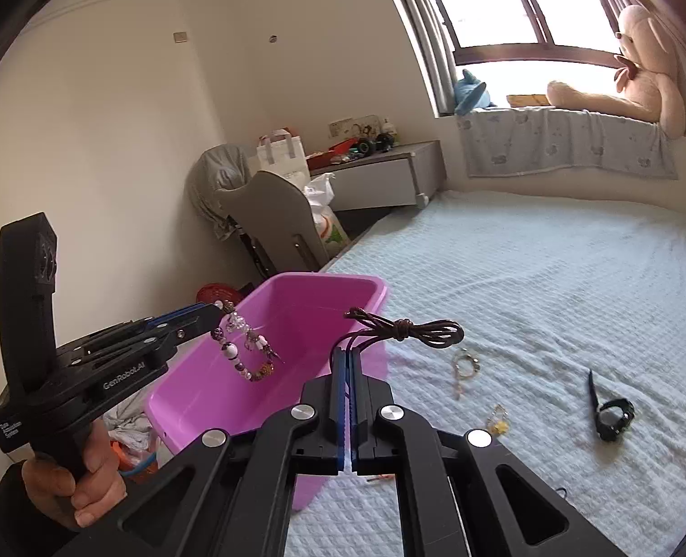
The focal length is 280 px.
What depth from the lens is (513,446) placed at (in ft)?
0.928

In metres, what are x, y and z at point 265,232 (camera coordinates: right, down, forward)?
(-0.309, -0.187, 1.077)

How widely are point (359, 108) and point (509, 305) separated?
1267mm

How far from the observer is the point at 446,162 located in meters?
1.234

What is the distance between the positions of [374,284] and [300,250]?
25.65 inches

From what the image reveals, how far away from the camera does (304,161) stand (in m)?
1.111

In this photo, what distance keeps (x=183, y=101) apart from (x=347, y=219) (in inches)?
46.48

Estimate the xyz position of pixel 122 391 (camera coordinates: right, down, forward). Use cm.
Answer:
(-10.2, 5.0, 8.9)

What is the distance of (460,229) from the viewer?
0.888 meters

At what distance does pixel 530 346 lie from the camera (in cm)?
41.8

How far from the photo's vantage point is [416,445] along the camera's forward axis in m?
0.062

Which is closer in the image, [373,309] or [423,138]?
[373,309]

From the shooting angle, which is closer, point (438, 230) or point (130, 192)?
point (438, 230)

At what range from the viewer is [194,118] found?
1.211 meters

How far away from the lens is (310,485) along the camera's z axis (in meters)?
0.297

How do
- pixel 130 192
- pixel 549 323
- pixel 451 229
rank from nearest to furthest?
pixel 549 323, pixel 451 229, pixel 130 192

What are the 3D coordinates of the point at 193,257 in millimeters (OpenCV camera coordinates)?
(-781, -116, 1305)

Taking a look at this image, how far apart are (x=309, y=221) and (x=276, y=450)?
0.922 m

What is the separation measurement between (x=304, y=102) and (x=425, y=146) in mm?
867

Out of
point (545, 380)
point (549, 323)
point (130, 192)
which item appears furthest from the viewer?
point (130, 192)

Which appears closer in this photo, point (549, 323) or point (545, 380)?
point (545, 380)

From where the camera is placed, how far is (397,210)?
1.166 m

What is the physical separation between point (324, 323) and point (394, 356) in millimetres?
149
